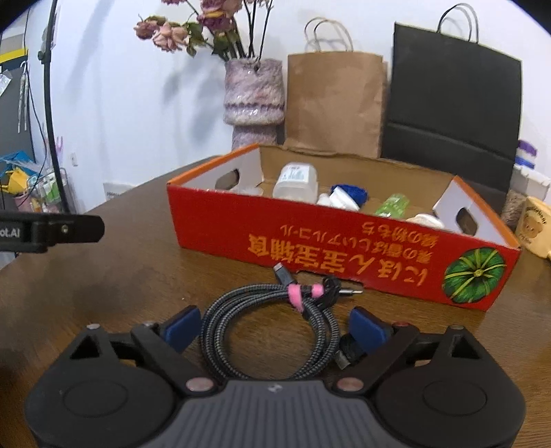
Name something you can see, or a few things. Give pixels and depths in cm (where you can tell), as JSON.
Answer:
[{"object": "red cardboard box", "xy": [310, 234], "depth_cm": 19.8}, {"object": "wooden table", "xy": [121, 286], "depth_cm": 20.4}, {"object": "coiled braided cable", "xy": [272, 331]}]

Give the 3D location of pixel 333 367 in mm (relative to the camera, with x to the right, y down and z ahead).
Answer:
(33, 69, 136)

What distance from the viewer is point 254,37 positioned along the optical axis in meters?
0.46

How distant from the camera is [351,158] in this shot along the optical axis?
0.36m

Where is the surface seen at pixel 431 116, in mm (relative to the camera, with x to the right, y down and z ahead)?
(258, -222, 329)

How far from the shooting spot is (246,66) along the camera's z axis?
405mm

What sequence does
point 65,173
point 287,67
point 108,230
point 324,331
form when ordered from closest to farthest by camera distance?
1. point 324,331
2. point 108,230
3. point 287,67
4. point 65,173

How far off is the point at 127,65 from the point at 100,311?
955mm

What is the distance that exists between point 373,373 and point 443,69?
468mm

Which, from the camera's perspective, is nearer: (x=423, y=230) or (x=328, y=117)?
(x=423, y=230)

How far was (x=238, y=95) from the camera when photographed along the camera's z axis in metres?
0.44

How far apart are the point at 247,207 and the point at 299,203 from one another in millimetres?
44

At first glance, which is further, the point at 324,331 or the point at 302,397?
the point at 324,331

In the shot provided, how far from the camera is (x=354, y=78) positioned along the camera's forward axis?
393 millimetres

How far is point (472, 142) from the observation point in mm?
310

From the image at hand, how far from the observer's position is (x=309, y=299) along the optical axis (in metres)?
0.17

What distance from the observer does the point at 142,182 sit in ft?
2.94

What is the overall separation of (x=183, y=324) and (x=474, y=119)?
48.4 centimetres
